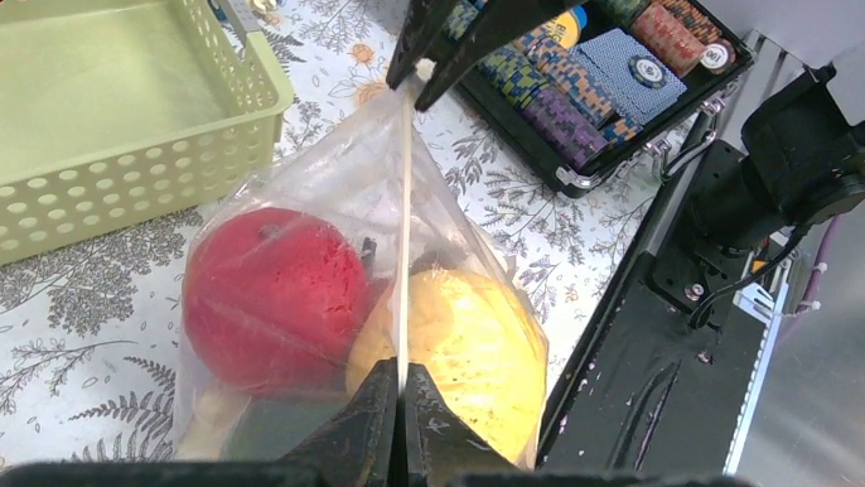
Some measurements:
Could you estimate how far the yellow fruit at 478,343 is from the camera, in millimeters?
172 mm.
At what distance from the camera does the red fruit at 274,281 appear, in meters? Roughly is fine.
0.19 m.
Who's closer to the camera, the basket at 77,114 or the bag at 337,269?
The bag.
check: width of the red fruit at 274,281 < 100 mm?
Yes.
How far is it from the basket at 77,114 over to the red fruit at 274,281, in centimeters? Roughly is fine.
29 cm.
